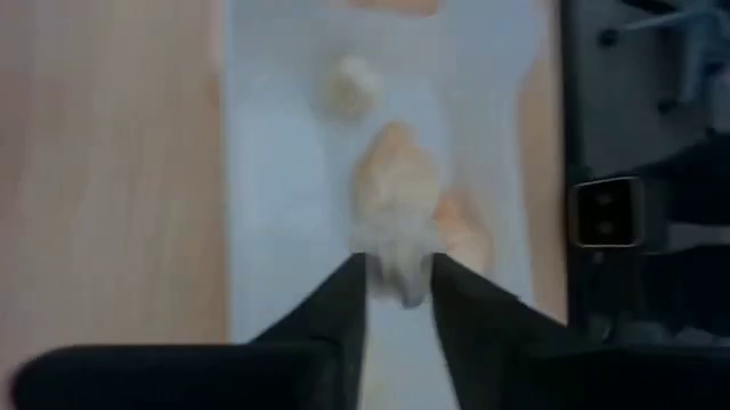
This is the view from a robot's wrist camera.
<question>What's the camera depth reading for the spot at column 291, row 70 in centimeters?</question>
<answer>The spot at column 291, row 70 sits about 21.3 centimetres away.</answer>
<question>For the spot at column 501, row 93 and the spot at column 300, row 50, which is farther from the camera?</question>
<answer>The spot at column 501, row 93, it's more distant.</answer>
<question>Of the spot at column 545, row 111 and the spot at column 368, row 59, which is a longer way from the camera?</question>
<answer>That would be the spot at column 545, row 111.</answer>
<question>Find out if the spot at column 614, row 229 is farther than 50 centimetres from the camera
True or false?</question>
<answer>false</answer>
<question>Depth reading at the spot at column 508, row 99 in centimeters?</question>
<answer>About 26.0 centimetres.</answer>
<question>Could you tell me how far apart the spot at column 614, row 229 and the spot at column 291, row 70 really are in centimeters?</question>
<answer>Close to 21.6 centimetres.</answer>
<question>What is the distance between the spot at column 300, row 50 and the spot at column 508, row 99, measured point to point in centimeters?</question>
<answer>About 14.6 centimetres apart.</answer>
